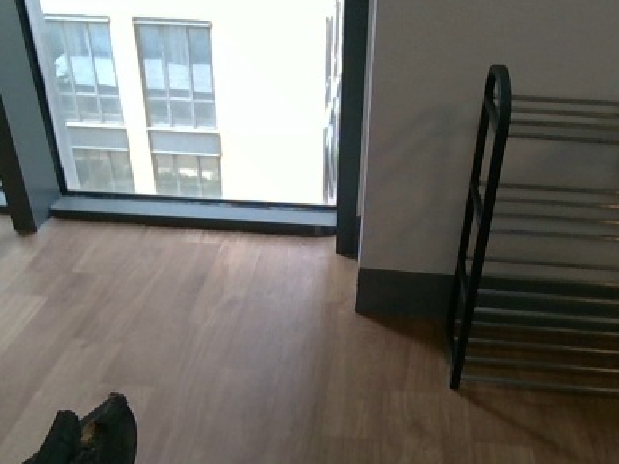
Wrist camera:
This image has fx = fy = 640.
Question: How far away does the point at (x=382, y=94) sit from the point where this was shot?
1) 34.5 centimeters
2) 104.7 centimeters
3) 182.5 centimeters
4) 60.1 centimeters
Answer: 2

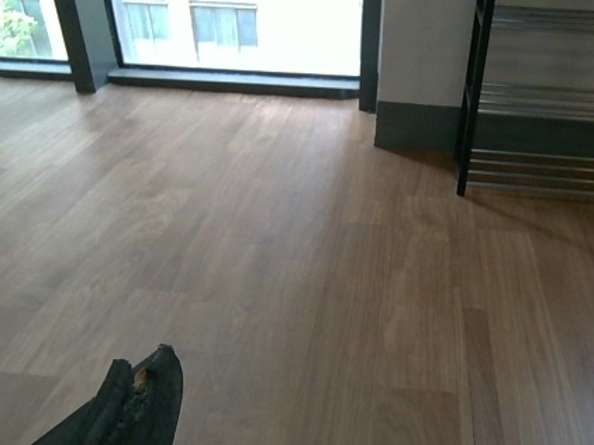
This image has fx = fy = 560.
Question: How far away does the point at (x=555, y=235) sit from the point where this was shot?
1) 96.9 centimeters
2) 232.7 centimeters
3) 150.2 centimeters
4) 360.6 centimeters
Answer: 1

